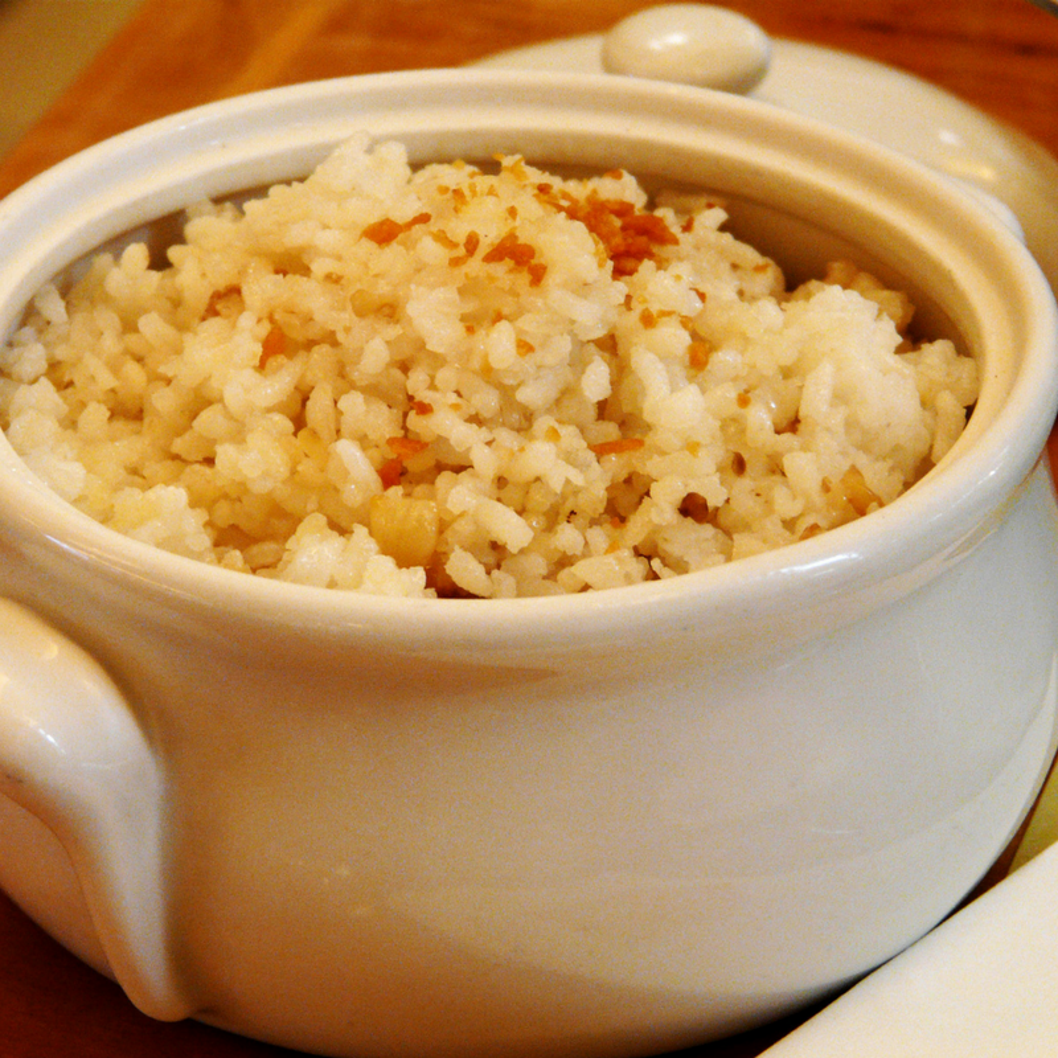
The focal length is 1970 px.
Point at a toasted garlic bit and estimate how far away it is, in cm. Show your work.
Pixel: (405, 528)
Opposite edges: (378, 495), (430, 558)
Size in pixels = sqrt((430 - 378)**2 + (558 - 495)**2) = 82 px
True size ~ 1.0 cm
Distance from the camera = focal length * true size / size in pixels = 1970 * 1.0 / 82 = 24.0 cm
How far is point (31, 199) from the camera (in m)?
0.27
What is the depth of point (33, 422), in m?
0.25
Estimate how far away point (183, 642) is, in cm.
20.9
